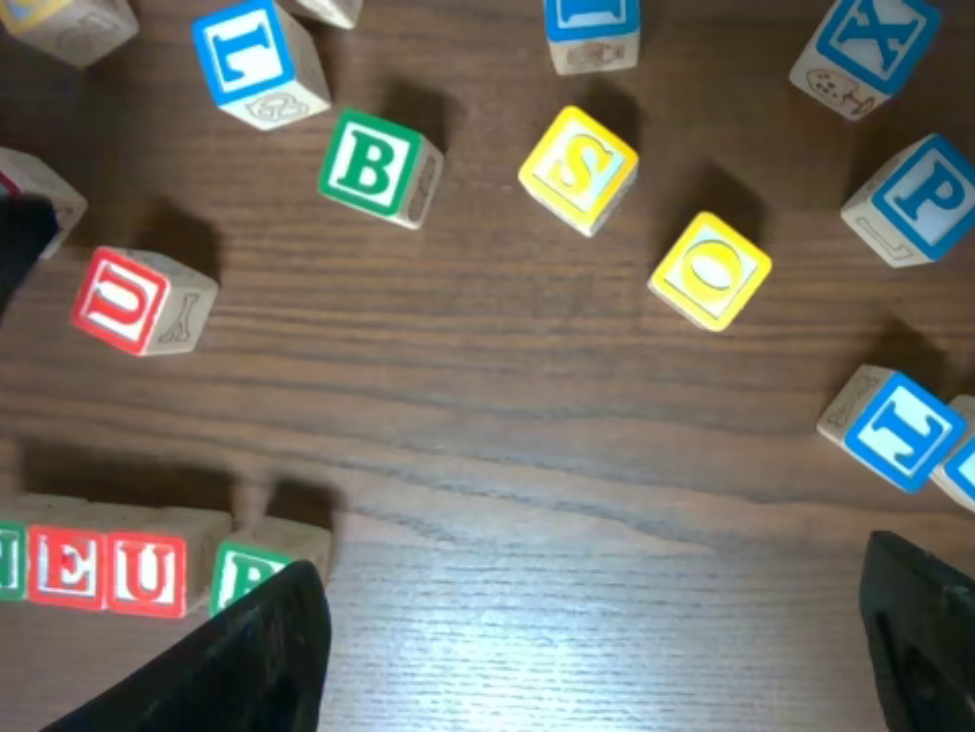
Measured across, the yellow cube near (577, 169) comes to 3.1 centimetres.
